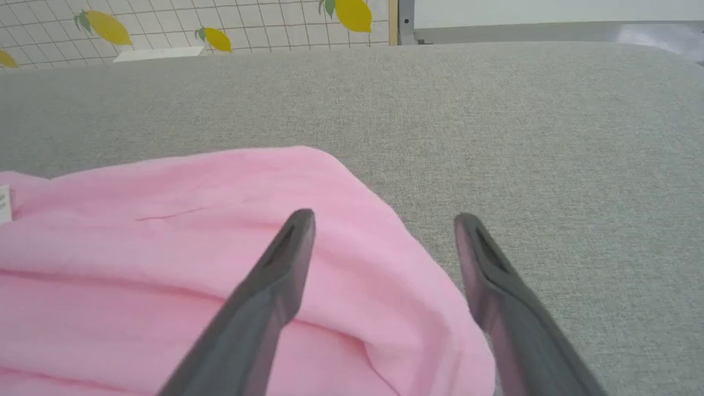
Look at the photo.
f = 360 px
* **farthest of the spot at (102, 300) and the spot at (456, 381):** spot at (102, 300)
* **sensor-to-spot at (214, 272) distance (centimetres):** 16.0
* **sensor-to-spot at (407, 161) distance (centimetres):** 23.5
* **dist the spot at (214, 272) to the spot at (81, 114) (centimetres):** 25.4
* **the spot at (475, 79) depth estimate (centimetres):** 30.3
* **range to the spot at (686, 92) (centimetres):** 27.8
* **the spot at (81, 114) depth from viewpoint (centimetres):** 31.2
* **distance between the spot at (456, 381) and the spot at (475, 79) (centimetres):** 25.3
